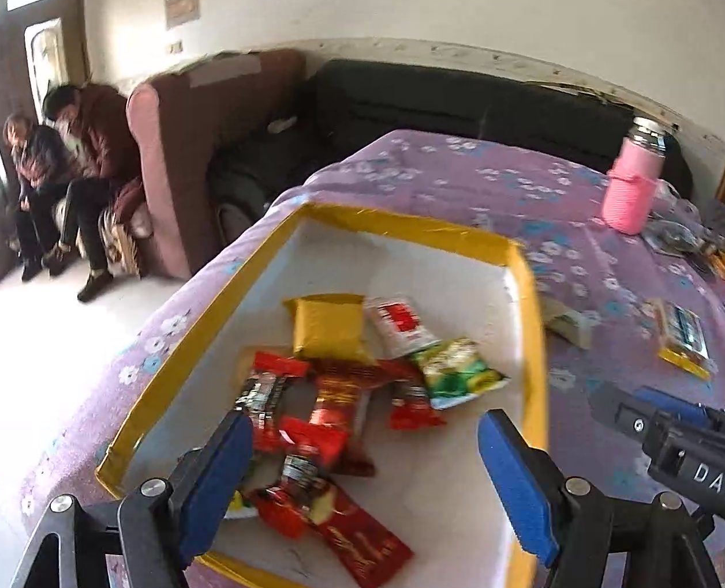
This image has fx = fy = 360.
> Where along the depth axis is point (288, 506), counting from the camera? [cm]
15.8
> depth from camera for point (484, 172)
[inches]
22.8
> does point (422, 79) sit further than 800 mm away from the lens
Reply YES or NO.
YES.
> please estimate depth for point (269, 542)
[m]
0.157
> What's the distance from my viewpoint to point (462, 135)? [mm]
1420
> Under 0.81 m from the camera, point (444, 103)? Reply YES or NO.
NO.
